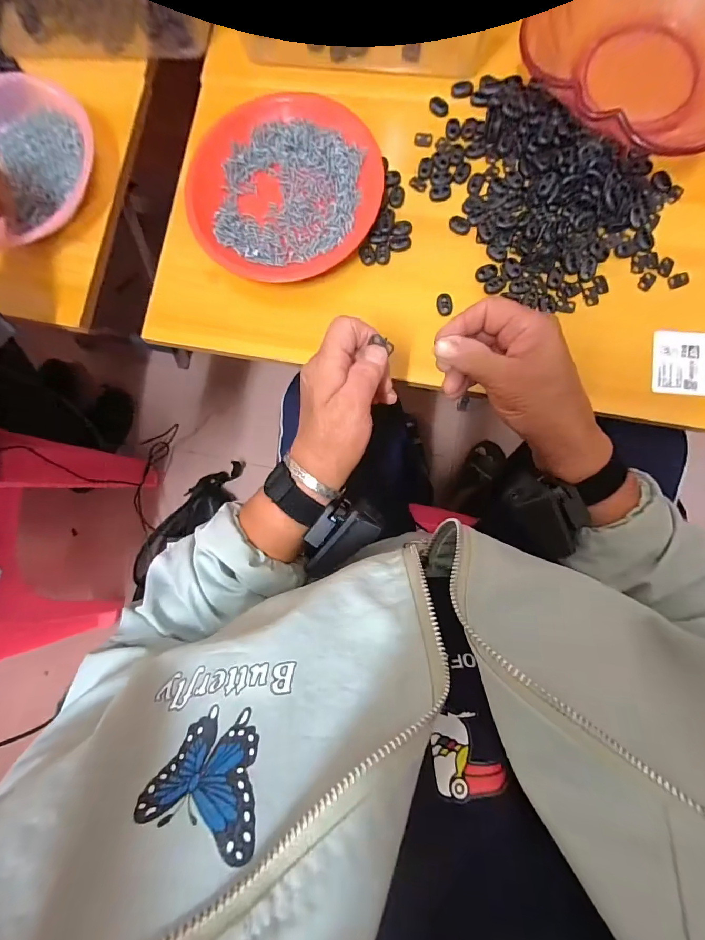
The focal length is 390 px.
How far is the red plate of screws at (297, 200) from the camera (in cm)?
39.7
